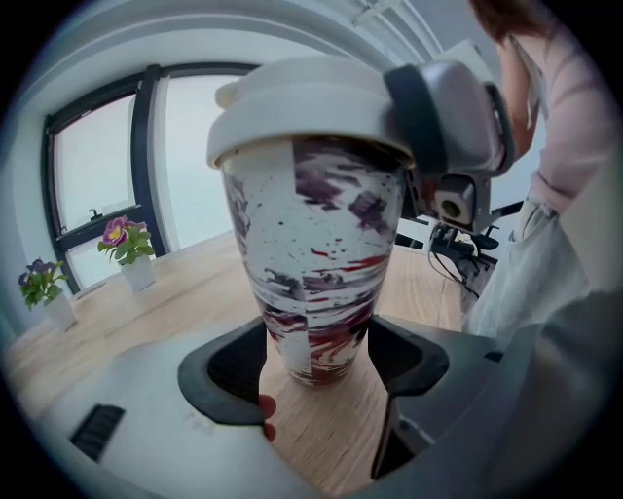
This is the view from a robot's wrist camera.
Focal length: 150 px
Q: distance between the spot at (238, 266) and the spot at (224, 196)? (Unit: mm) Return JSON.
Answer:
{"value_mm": 745}
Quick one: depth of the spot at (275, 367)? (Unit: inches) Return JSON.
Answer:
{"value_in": 4.6}
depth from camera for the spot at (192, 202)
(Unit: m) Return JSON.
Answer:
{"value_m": 0.720}
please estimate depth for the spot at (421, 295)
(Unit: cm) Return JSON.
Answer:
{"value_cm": 20.9}
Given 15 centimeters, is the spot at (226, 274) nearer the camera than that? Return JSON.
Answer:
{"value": false}
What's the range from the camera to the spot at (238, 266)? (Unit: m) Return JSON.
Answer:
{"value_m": 0.300}
